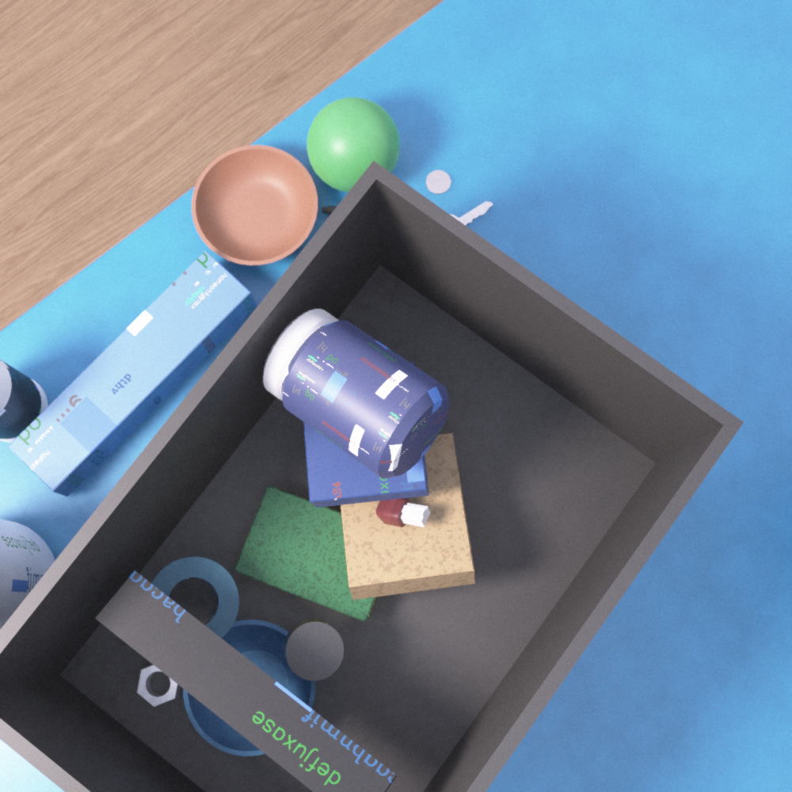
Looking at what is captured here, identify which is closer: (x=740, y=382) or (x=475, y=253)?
(x=475, y=253)

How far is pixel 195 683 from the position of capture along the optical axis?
652 mm

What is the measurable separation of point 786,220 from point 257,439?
16.54 inches

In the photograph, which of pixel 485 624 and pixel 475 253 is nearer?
pixel 475 253

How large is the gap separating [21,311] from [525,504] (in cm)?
97.2

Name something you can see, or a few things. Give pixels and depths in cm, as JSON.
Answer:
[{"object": "coin", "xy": [438, 182], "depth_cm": 83.5}, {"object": "bowl", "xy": [254, 204], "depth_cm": 83.0}]

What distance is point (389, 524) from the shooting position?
0.73m

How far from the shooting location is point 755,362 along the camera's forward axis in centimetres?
81.2

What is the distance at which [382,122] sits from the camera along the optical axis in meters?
0.78

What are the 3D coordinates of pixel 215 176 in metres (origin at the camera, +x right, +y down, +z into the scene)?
(-0.131, -0.160, 0.820)

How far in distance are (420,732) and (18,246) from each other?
1.05 meters

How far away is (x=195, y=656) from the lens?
0.66 m

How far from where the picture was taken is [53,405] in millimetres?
769

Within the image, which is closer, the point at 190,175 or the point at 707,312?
the point at 707,312

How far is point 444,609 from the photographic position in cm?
77.7

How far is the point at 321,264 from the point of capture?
2.207 ft

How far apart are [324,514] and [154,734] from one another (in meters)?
0.19

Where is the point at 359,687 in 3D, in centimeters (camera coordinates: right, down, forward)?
(-2.5, 19.9, 76.7)
